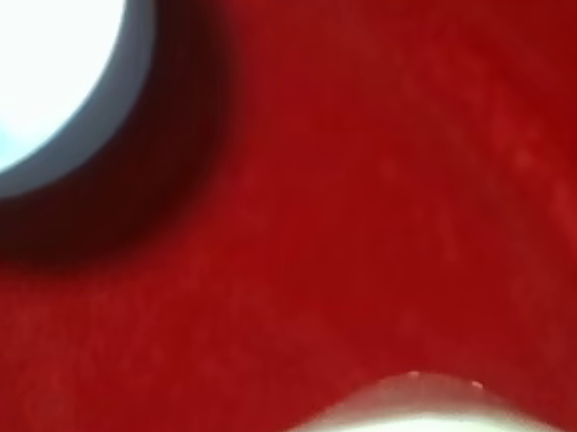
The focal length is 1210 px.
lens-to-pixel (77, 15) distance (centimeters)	36
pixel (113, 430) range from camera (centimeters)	36
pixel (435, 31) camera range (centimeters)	35
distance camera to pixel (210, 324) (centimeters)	35
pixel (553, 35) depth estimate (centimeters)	35
